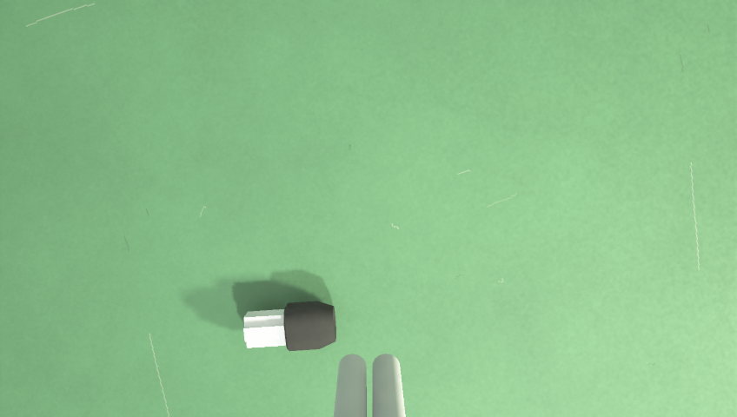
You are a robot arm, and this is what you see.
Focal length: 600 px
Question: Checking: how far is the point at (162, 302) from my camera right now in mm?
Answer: 227

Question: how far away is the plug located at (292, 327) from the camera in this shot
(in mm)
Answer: 213

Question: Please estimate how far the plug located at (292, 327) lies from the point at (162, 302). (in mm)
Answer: 53

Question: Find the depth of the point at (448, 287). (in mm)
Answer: 226

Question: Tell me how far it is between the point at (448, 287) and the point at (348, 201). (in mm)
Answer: 50

